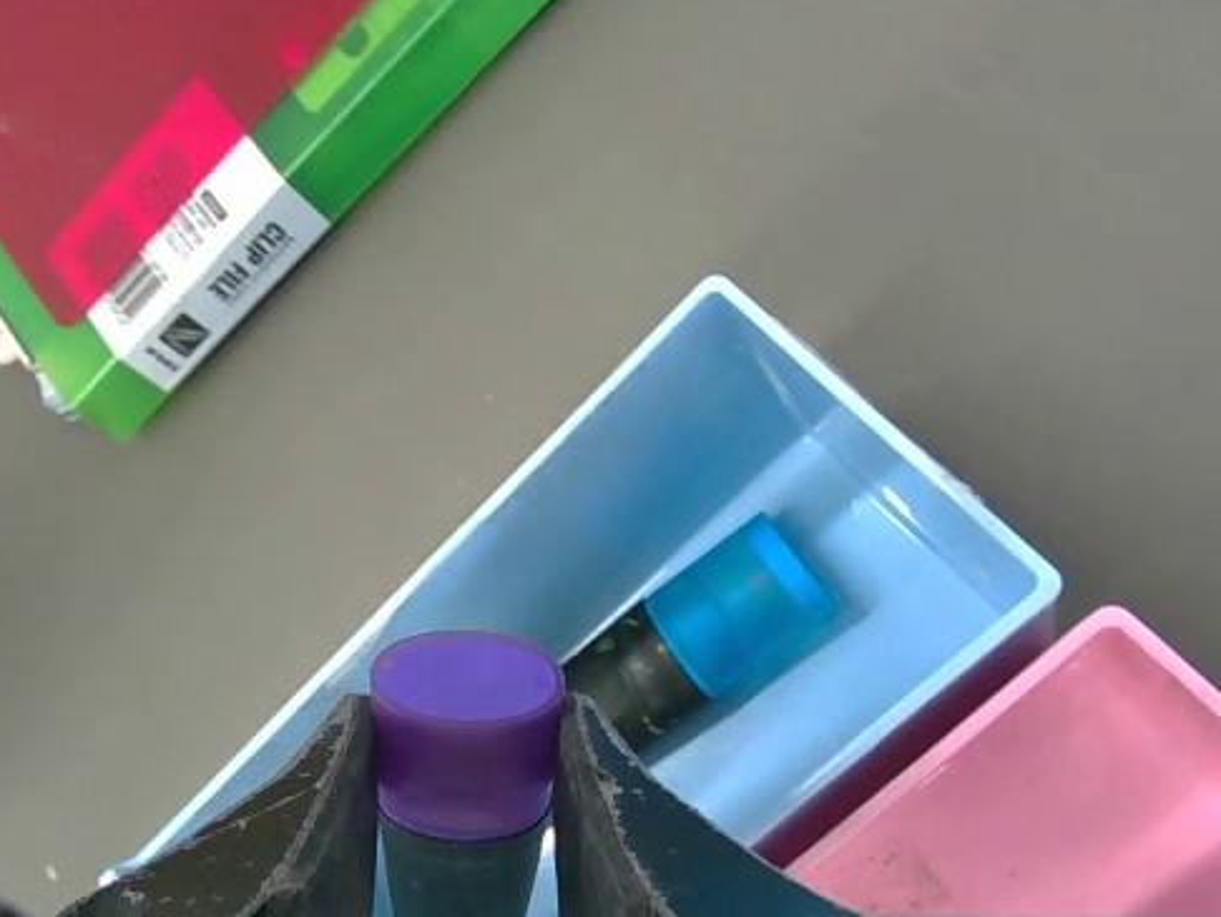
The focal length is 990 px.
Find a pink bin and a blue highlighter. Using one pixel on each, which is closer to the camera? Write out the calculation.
Pink bin: at (1109, 790), depth: about 18.6 cm
Blue highlighter: at (729, 624), depth: about 20.8 cm
Comparison: 18.6 < 20.8
Closer: pink bin
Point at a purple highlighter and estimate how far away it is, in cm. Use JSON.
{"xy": [466, 702], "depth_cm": 13.2}
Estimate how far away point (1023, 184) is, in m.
0.209
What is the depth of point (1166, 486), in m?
0.191
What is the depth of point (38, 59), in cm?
28.9
